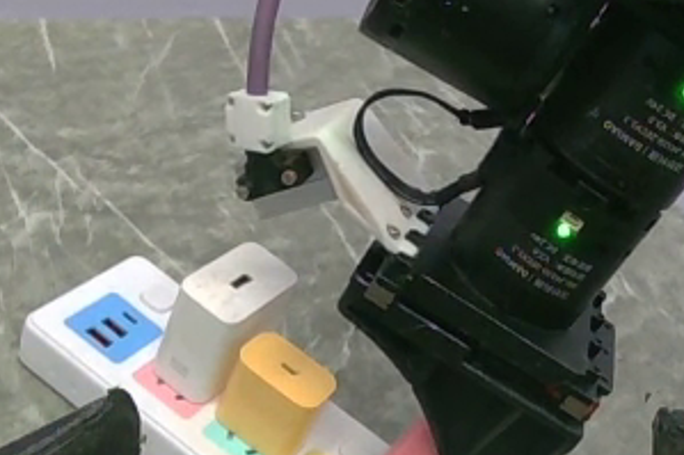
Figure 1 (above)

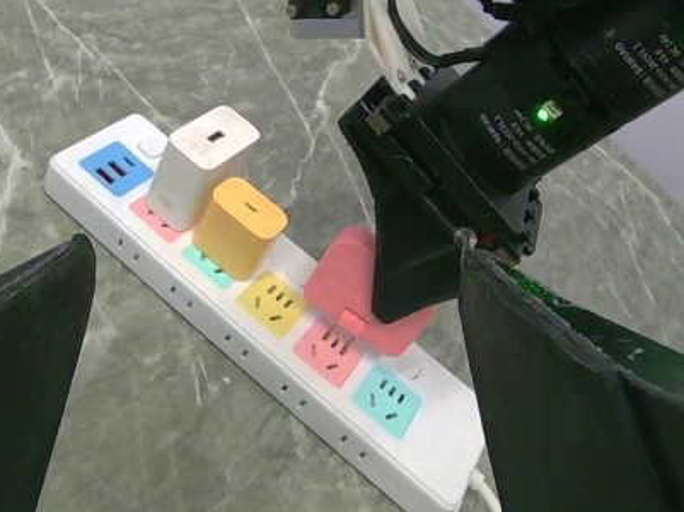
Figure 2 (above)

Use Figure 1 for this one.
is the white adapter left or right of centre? left
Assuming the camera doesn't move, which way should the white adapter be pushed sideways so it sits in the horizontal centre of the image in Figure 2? right
